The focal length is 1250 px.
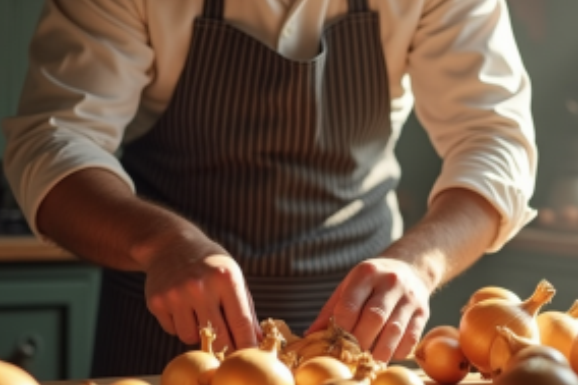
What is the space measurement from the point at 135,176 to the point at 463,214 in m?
0.59

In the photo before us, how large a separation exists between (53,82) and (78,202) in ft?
0.73

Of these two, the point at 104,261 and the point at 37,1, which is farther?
the point at 37,1

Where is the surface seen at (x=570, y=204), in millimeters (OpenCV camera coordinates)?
(691, 31, 3019)

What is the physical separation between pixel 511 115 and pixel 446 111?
110mm

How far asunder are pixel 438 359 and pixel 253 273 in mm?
576

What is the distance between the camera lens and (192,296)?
1.29m

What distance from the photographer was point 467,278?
132 inches

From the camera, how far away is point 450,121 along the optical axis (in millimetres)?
1836

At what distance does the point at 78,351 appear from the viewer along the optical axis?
9.59ft

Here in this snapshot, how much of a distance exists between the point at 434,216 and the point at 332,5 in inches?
16.5

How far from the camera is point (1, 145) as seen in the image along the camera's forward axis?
335 cm

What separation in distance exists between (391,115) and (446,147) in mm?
157

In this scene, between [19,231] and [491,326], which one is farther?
[19,231]

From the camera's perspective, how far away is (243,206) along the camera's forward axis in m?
1.85

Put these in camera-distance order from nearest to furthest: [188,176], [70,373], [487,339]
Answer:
1. [487,339]
2. [188,176]
3. [70,373]

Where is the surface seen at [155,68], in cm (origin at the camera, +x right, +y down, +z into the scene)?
(-20, -18, 186)

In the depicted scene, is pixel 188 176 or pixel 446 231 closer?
pixel 446 231

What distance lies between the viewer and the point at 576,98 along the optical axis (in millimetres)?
3137

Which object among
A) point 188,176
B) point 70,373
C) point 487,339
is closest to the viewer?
point 487,339

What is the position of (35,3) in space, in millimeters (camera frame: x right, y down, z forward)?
(-670, -503, 3348)

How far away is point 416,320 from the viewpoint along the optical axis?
1.37 metres

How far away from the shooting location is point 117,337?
6.33 feet
